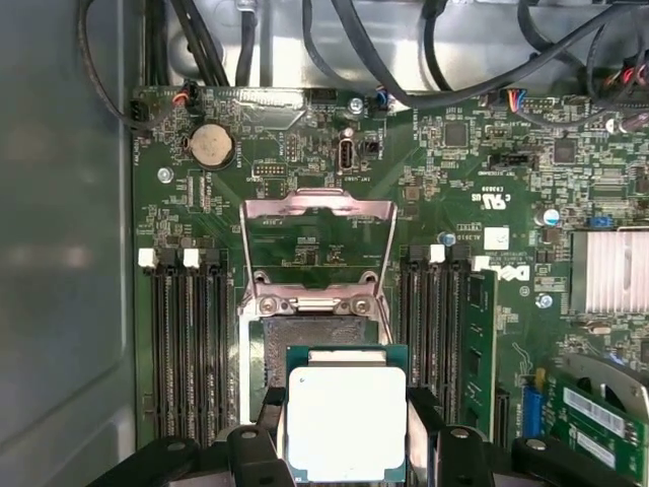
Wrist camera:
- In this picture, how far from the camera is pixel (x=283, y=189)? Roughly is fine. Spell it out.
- Two hundred four millimetres.
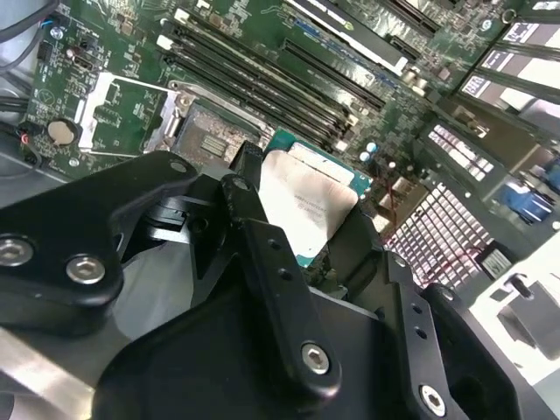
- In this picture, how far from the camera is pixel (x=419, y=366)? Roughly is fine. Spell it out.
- Seventy-five millimetres.
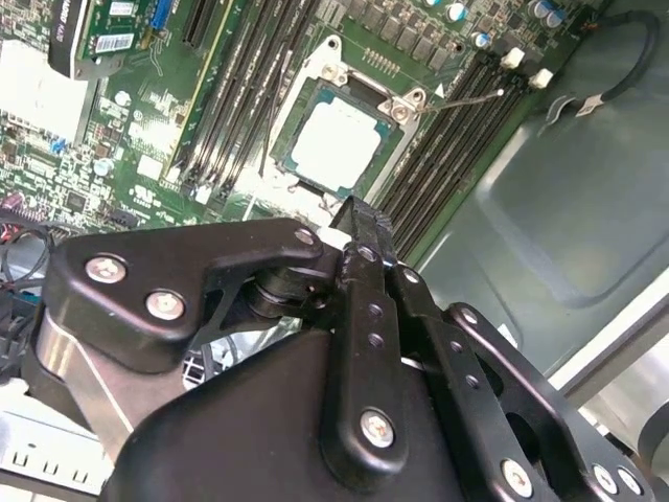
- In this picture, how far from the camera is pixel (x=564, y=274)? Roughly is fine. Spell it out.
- One hundred seventy-three millimetres.
